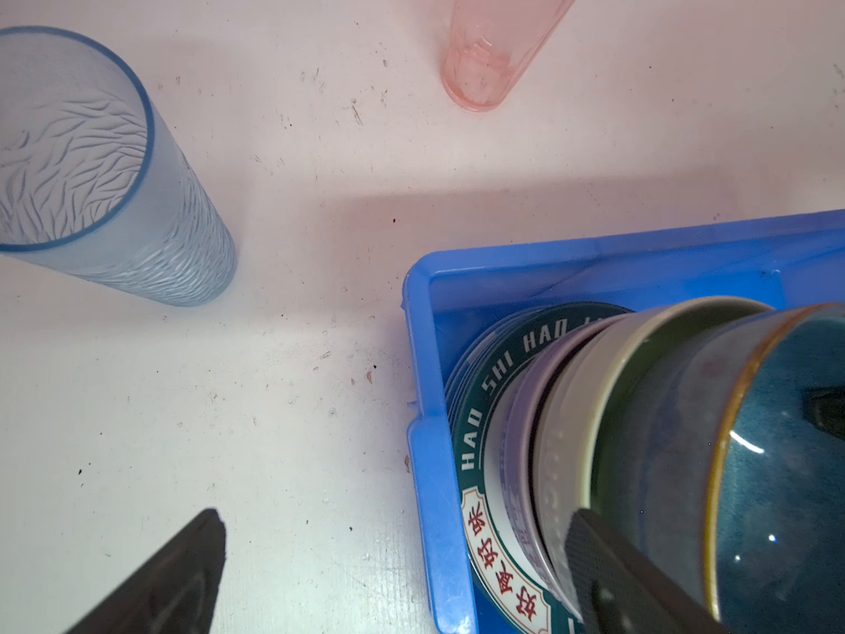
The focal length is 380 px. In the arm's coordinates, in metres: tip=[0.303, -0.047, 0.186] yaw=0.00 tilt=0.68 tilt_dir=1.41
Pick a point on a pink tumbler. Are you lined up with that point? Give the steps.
Pink tumbler: at (503, 22)
Going straight down, the gripper lands at: (360, 451)
Error right in the image ≈ 0.082 m
Error up in the image ≈ 0.252 m
Image right, in the arm's axes = (cos(yaw), sin(yaw)) = (cos(0.00), sin(0.00)) = (1.000, 0.000)
Image up, in the arm's axes = (-sin(yaw), cos(yaw)) = (0.000, 1.000)
Move = error right * image right + error up * image up = 0.082 * (1.000, 0.000) + 0.252 * (0.000, 1.000) = (0.082, 0.252) m
Target = tip + move = (0.303, -0.047) + (0.082, 0.252) = (0.385, 0.205) m
Distance to move = sqrt(0.082^2 + 0.252^2) = 0.265 m
Lined up (within 0.02 m)? 0.265 >= 0.02, so no
